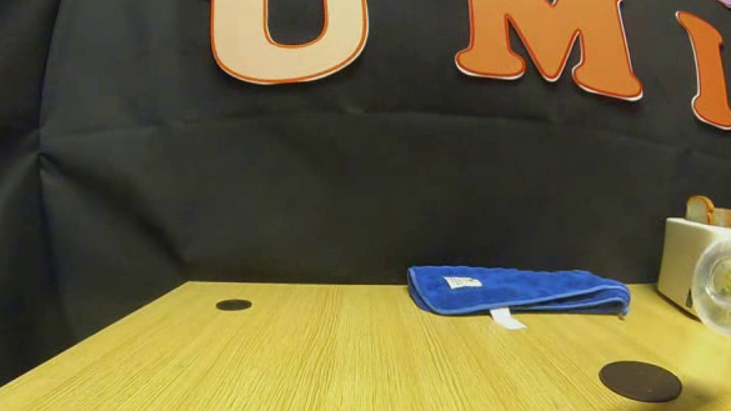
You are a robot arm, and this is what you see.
[INFO] measured depth of point <369, 58>: 65 cm
[INFO] point <410, 125> to point <627, 146> dist: 41 cm
[INFO] more distant of point <431, 389> / point <605, 103>: Point <605, 103>
